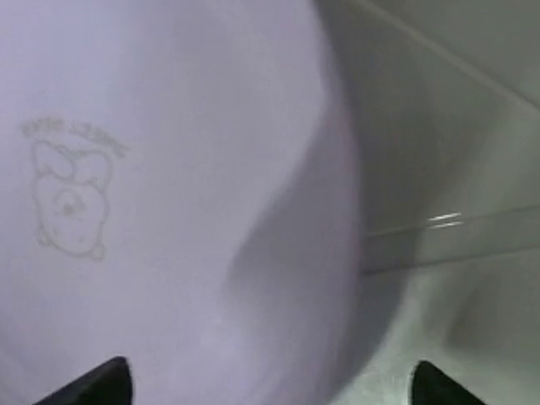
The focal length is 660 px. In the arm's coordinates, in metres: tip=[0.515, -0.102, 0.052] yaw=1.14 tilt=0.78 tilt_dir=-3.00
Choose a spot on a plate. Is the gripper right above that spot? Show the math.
Plate: pixel (76, 148)
Where the gripper would land: (323, 342)
Error right in the picture ~ -0.080 m
Error up in the picture ~ 0.049 m
Picture right, in the arm's axes = (cos(yaw), sin(yaw)) = (cos(1.14), sin(1.14)) = (0.418, 0.909)
Picture up, in the arm's axes = (-sin(yaw), cos(yaw)) = (-0.909, 0.418)
Move = error right * picture right + error up * picture up = -0.080 * (0.418, 0.909) + 0.049 * (-0.909, 0.418) = (-0.078, -0.052) m
Target = tip + move = (0.515, -0.102) + (-0.078, -0.052) = (0.437, -0.154) m
Distance to move = sqrt((-0.078)**2 + (-0.052)**2) = 0.094 m
Lined up (within 0.02 m)? 0.094 >= 0.02, so no
